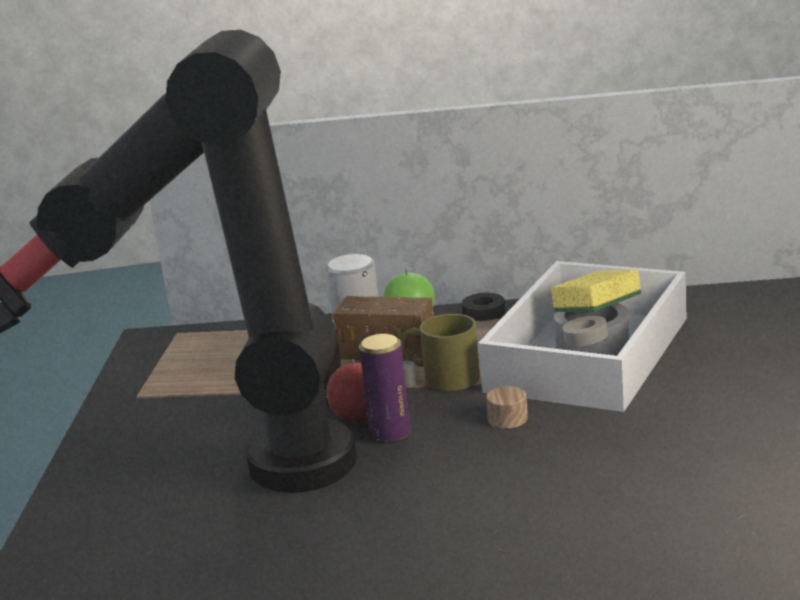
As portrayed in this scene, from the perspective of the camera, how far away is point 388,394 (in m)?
1.66

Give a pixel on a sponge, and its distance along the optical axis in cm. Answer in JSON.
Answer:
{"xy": [596, 291], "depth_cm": 181.9}

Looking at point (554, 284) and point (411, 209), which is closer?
point (554, 284)

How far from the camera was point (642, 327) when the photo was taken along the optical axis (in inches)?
69.30

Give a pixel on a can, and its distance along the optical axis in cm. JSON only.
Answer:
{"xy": [384, 388], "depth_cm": 165.8}

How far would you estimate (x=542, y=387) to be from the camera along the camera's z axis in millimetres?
1749

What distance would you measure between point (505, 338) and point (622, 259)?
642 millimetres

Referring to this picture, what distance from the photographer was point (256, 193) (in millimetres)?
1484

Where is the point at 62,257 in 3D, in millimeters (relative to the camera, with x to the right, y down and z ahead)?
(-426, -54, 1658)

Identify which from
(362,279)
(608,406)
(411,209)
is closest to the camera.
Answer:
(608,406)

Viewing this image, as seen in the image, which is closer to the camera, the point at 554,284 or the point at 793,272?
the point at 554,284

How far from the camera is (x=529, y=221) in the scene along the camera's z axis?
7.806 ft

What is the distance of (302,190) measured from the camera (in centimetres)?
237.3

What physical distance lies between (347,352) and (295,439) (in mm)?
338

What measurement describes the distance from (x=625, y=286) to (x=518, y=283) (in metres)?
0.57

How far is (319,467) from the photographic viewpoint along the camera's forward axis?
159.2 centimetres

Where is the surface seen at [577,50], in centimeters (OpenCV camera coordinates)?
(59.2, -83.2, 438.4)

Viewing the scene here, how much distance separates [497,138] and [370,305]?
0.54m

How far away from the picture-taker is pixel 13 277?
166.1cm
